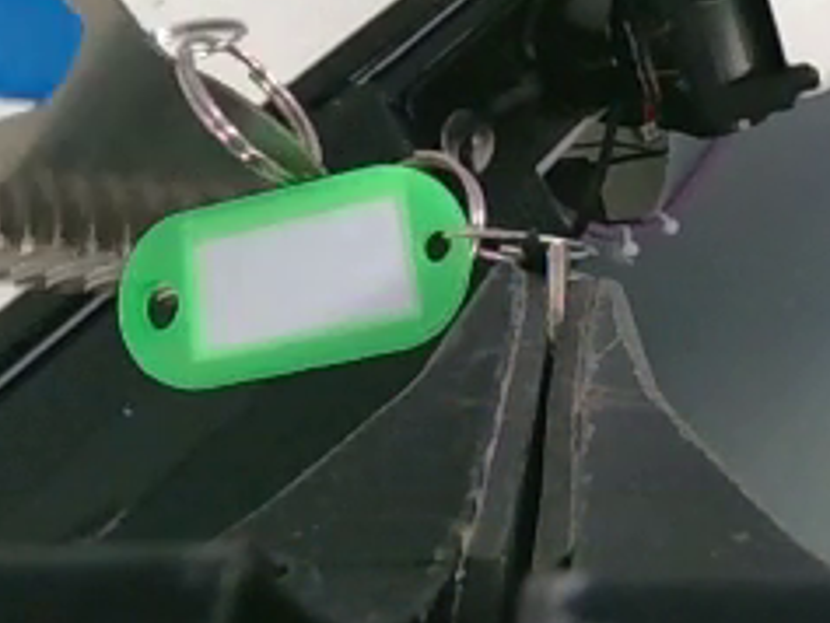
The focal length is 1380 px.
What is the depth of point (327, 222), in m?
0.15
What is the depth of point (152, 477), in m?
0.51
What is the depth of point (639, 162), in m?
0.71
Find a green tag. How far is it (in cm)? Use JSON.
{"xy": [337, 267], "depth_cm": 15.2}
